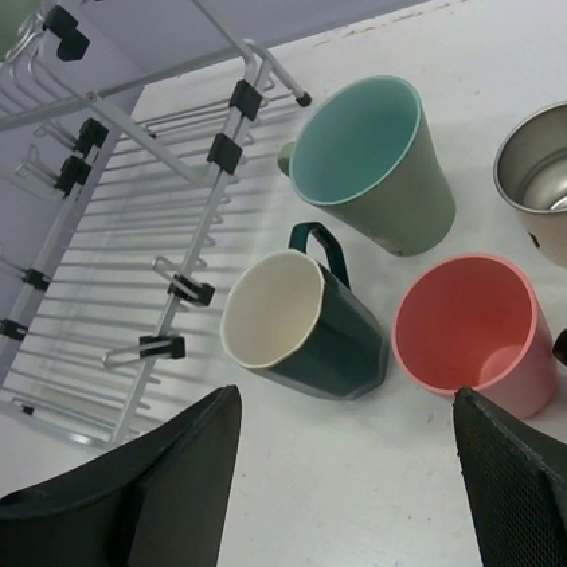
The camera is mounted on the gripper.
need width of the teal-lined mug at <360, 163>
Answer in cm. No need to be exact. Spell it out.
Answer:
eight centimetres
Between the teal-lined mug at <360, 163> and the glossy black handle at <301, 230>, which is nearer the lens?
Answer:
the glossy black handle
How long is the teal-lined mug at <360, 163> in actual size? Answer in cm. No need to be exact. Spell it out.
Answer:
thirteen centimetres
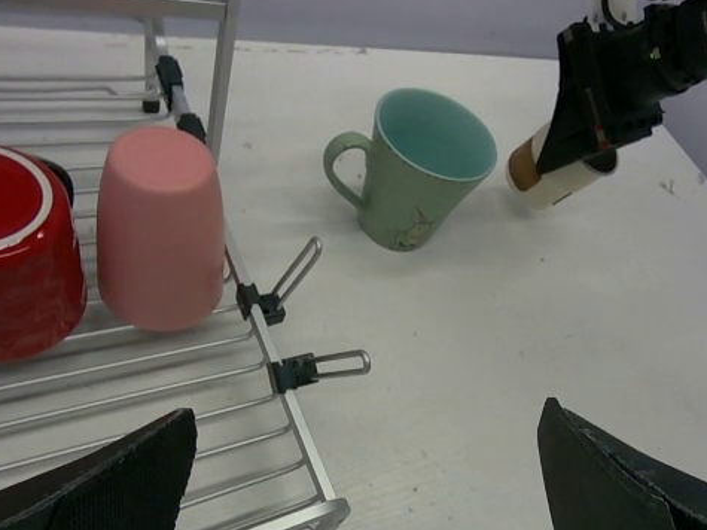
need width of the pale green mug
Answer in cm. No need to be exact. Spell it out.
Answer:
thirteen centimetres
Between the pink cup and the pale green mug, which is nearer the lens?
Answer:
the pink cup
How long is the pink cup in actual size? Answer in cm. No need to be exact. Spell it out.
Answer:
twelve centimetres
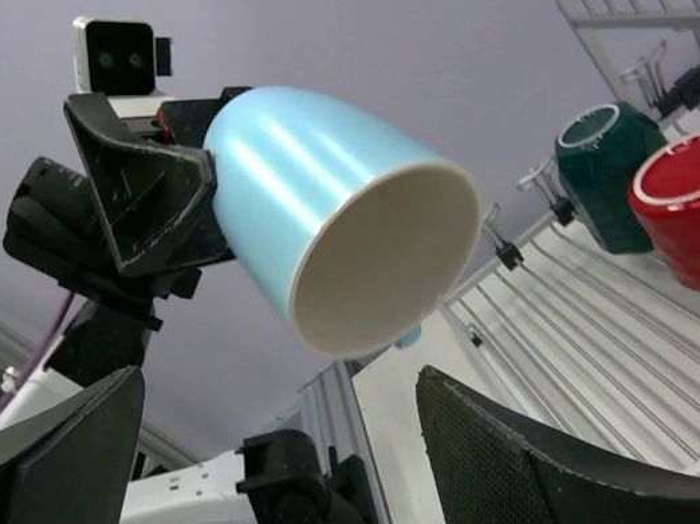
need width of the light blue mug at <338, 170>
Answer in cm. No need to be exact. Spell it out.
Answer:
seven centimetres
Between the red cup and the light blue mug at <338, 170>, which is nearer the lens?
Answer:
the light blue mug
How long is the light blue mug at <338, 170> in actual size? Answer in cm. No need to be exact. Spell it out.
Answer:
eleven centimetres
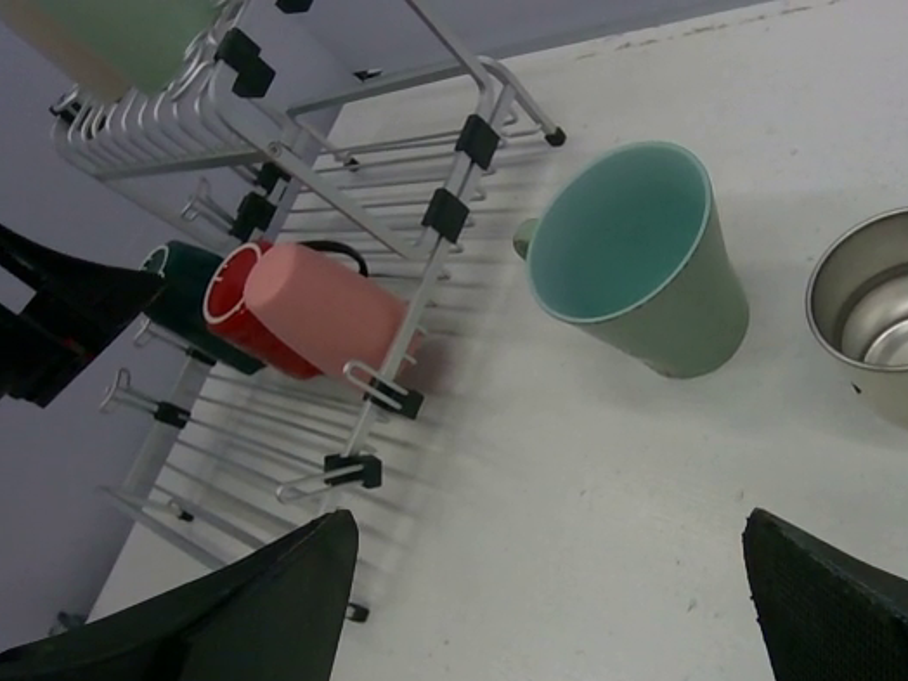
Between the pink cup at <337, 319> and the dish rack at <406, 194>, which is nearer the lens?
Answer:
the pink cup
